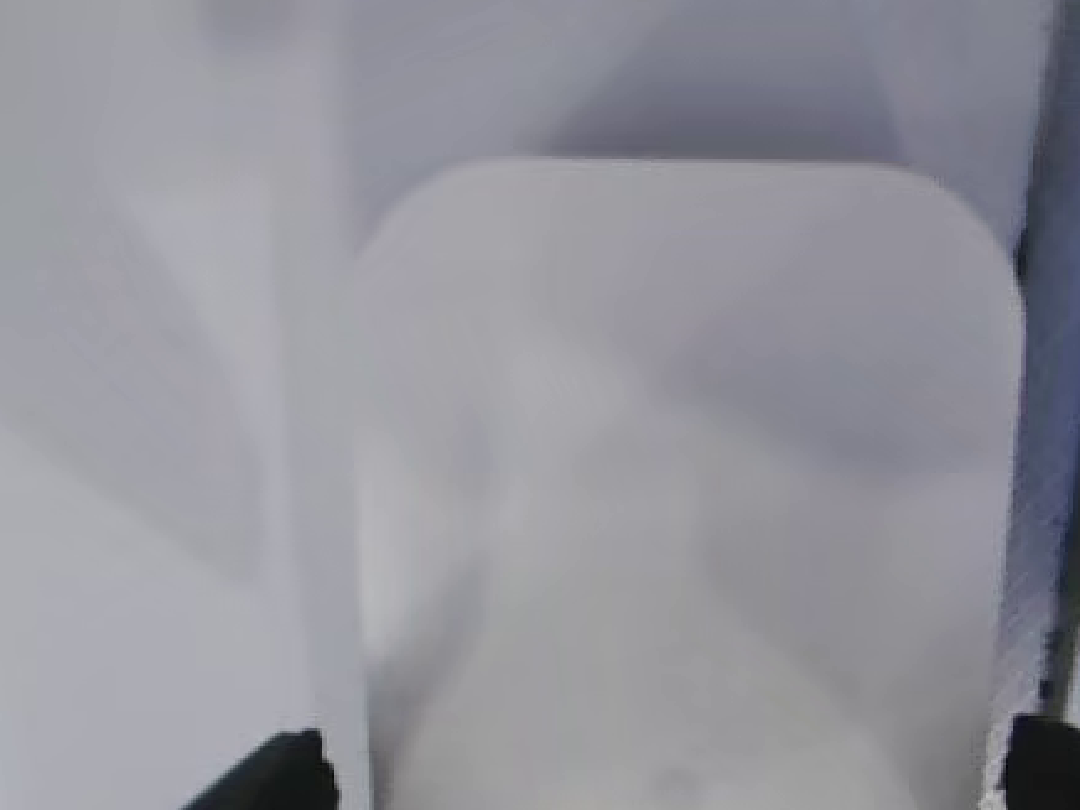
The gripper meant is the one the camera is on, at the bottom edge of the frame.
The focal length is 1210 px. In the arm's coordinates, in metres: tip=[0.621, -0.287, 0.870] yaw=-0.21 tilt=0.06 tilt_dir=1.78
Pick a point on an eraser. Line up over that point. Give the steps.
Eraser: at (677, 618)
Going straight down, the gripper lands at: (665, 756)
Error right in the picture ≈ 0.001 m
Error up in the picture ≈ 0.016 m
Picture right, in the arm's axes = (cos(yaw), sin(yaw)) = (cos(-0.21), sin(-0.21)) = (0.978, -0.208)
Picture up, in the arm's axes = (-sin(yaw), cos(yaw)) = (0.208, 0.978)
Move = error right × picture right + error up × picture up = 0.001 × (0.978, -0.208) + 0.016 × (0.208, 0.978) = (0.004, 0.015) m
Target = tip + move = (0.621, -0.287) + (0.004, 0.015) = (0.625, -0.272) m
Distance to move = √(0.004² + 0.015²) = 0.016 m
Lined up before the move (within 0.02 m)? 0.016 < 0.02, so yes
